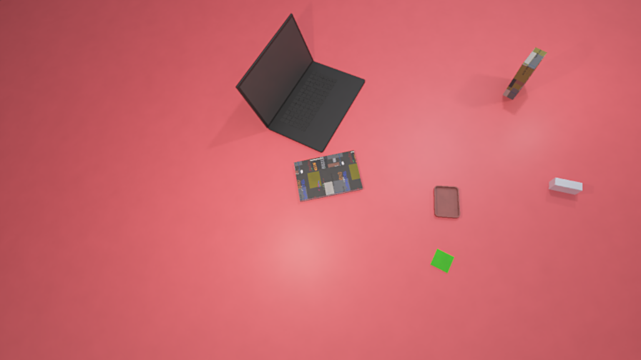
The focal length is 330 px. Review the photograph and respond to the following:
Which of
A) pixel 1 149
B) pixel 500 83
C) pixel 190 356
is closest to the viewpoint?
pixel 190 356

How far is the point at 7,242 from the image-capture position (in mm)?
1201

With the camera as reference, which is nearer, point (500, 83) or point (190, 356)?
point (190, 356)

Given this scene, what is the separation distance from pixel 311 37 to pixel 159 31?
726mm

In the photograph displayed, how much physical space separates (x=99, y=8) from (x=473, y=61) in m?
1.788

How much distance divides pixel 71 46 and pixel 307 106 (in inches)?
48.06

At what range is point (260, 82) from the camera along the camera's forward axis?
1164 millimetres

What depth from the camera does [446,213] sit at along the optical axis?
107.2 centimetres

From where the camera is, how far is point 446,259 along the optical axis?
1016 millimetres

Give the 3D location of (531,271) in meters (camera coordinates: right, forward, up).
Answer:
(0.624, 0.981, -0.272)

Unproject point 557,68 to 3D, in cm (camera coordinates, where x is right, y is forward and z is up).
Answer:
(89.2, 124.4, 41.8)

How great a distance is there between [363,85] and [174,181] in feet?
2.668

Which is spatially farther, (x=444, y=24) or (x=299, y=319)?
(x=444, y=24)

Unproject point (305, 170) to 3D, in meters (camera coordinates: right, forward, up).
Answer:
(-0.052, 1.173, 0.034)

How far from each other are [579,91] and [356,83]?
2.633 feet

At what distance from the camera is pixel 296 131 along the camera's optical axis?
1242 mm

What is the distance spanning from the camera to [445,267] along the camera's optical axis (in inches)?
39.65

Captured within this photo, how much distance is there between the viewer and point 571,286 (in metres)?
0.954

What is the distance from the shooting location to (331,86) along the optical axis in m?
1.308

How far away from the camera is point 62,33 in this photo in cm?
161.8

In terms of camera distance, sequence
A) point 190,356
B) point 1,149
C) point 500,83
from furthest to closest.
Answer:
point 1,149, point 500,83, point 190,356

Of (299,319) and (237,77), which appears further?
(237,77)

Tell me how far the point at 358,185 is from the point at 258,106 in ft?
1.496
